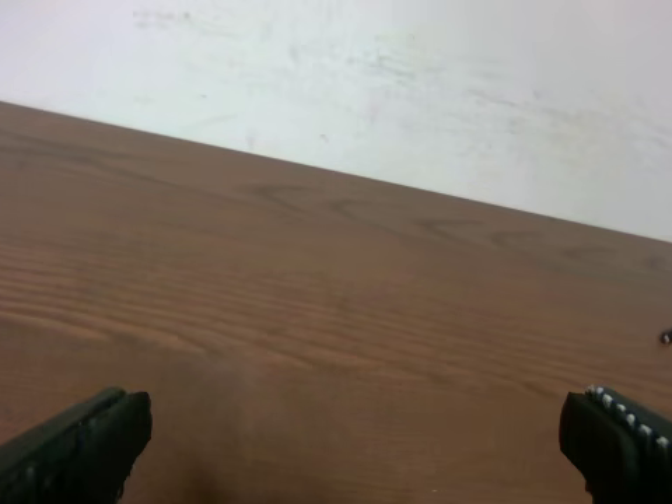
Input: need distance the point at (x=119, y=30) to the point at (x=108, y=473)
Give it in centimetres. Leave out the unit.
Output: 55
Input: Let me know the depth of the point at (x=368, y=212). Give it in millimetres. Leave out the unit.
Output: 534
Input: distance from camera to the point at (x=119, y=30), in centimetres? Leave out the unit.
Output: 52
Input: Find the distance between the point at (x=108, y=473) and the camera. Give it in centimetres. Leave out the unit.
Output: 9
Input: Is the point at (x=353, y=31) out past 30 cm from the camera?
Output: Yes.
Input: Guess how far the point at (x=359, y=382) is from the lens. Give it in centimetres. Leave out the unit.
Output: 32
